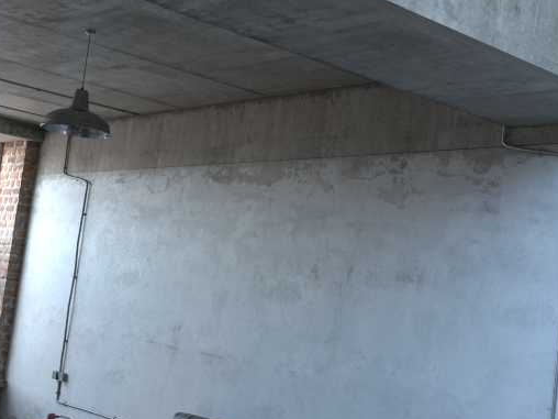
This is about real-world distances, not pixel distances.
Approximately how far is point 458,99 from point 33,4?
9.91 feet

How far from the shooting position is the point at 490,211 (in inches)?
258

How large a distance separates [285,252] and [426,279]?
1648mm

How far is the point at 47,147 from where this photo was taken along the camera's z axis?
39.5ft

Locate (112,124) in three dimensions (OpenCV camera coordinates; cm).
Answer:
(-180, -92, 1089)

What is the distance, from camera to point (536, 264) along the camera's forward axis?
619 centimetres

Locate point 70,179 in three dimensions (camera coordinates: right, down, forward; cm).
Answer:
(-236, -34, 1145)

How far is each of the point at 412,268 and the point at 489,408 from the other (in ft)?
4.00

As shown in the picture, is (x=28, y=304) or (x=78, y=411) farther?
(x=28, y=304)

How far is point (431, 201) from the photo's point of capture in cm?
701

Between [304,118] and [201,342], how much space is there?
2278 mm

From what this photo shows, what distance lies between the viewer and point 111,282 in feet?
34.0

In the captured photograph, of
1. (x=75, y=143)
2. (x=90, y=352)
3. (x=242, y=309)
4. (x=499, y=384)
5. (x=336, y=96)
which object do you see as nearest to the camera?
(x=499, y=384)

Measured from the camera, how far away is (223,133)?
921cm

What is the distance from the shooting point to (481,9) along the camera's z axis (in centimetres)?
467

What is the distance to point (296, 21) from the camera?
15.6 feet

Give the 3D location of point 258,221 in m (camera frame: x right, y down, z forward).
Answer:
(-0.17, 0.11, 8.58)

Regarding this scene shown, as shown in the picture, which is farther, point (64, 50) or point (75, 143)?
point (75, 143)

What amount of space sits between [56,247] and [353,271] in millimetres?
4997

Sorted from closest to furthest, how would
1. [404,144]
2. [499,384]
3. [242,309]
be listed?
[499,384]
[404,144]
[242,309]

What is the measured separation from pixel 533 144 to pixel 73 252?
20.5ft

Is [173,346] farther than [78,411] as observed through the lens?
No

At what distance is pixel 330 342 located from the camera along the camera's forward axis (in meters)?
7.61
